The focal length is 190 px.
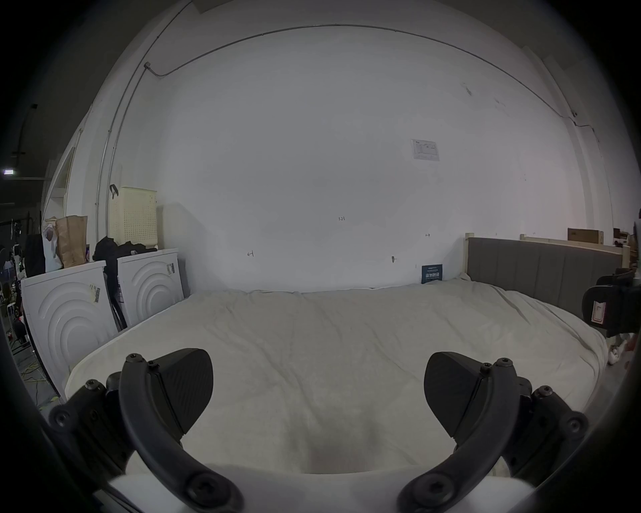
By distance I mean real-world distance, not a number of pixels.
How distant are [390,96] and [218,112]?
1.41m

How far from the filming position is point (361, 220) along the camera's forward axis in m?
1.21

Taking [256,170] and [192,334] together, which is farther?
[256,170]

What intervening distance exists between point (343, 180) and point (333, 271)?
60.4 cm

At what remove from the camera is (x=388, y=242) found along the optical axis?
1.22 metres

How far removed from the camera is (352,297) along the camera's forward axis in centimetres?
103.0

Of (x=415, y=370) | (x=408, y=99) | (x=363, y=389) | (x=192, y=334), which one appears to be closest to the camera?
(x=363, y=389)

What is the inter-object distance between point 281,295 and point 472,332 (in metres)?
0.99

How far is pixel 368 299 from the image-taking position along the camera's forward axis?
3.209ft

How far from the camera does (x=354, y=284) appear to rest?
1.26 m

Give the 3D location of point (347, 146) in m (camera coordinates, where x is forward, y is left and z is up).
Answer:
(1.150, -0.182, 0.758)

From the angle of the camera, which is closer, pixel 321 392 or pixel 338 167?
pixel 321 392

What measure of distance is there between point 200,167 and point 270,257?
947 mm

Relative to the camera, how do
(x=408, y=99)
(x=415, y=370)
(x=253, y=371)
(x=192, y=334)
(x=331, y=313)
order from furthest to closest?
(x=408, y=99) > (x=331, y=313) > (x=192, y=334) > (x=253, y=371) > (x=415, y=370)

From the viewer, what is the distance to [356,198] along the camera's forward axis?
1.19 metres

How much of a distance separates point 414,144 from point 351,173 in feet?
1.80

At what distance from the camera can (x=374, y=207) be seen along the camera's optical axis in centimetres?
119.4

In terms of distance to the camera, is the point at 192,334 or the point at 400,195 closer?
the point at 192,334

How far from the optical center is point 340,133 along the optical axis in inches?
44.79

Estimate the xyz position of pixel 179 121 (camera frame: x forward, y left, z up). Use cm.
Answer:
(116.4, 135.2, 130.1)

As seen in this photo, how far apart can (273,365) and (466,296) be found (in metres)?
0.96

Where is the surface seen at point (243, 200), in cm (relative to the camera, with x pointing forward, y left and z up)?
(123.2, 54.3, 40.3)

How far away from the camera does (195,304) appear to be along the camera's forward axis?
3.042 ft
